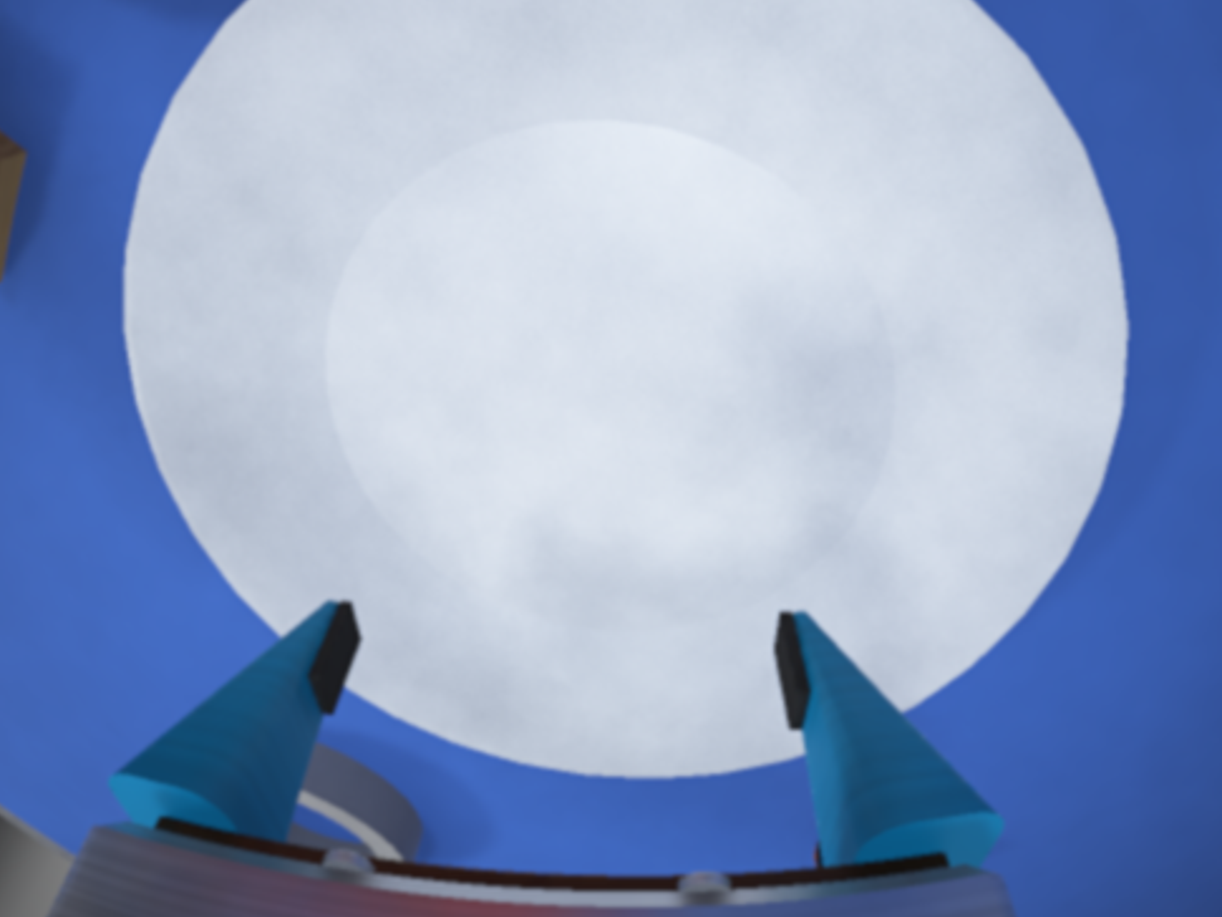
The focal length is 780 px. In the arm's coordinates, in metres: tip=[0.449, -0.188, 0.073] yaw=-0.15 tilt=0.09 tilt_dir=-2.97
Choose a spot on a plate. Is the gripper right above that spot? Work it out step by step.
Plate: at (623, 311)
Where the gripper would land: (618, 383)
Offset right in the picture ≈ 0.001 m
Offset up in the picture ≈ 0.018 m
Picture right, in the arm's axes = (cos(yaw), sin(yaw)) = (cos(-0.15), sin(-0.15)) = (0.989, -0.149)
Picture up, in the arm's axes = (-sin(yaw), cos(yaw)) = (0.149, 0.989)
Move = offset right · picture right + offset up · picture up = 0.001 · (0.989, -0.149) + 0.018 · (0.149, 0.989) = (0.004, 0.018) m
New position = tip + move = (0.449, -0.188) + (0.004, 0.018) = (0.453, -0.170) m
Distance to move = √(0.004² + 0.018²) = 0.018 m
Lined up (within 0.02 m)? 0.018 < 0.02, so yes
